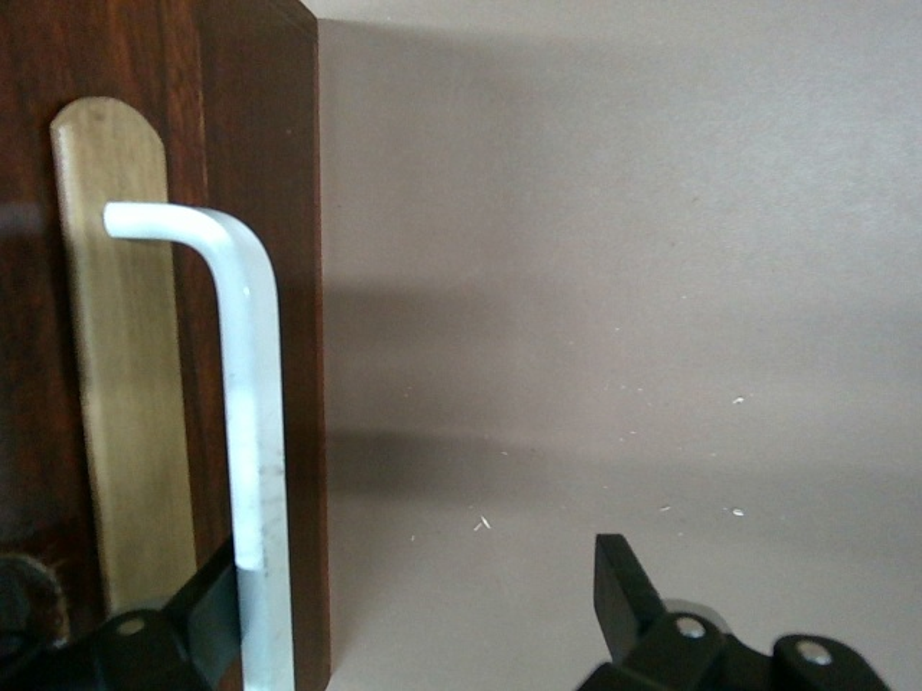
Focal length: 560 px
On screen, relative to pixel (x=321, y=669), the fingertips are higher.
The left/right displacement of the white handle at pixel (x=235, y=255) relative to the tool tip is 37 millimeters left.
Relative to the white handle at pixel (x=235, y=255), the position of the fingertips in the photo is lower.
